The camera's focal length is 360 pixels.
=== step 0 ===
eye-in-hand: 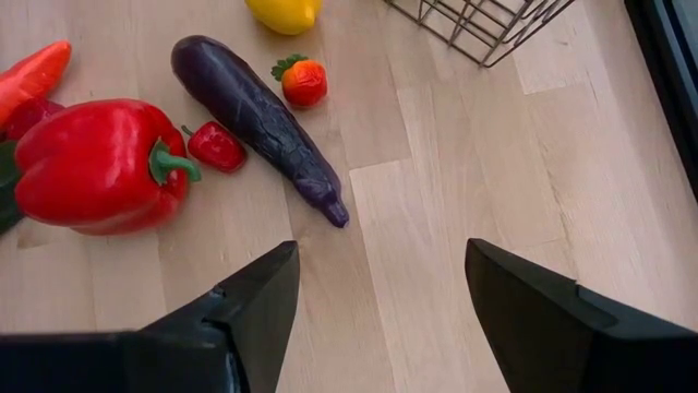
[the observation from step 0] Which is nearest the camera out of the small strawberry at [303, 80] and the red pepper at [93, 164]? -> red pepper
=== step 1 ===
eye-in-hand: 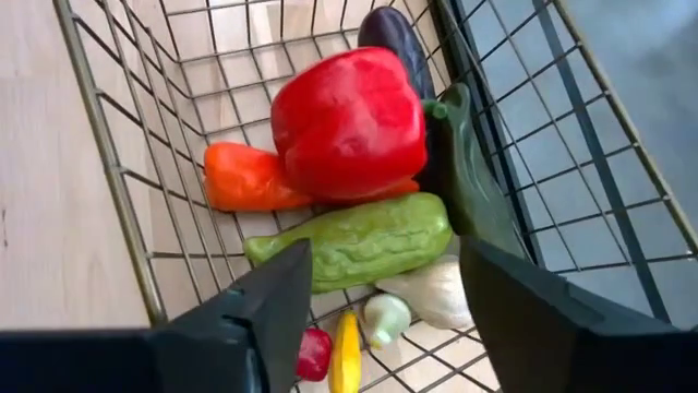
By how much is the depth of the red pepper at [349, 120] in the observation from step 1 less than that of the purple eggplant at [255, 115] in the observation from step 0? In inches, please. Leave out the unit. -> 2
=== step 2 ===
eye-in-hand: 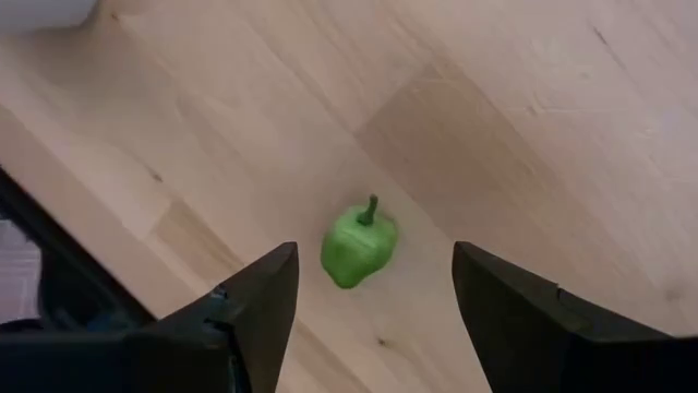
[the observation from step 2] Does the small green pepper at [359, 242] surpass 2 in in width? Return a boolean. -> False
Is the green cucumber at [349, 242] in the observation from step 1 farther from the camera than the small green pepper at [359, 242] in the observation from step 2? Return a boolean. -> True
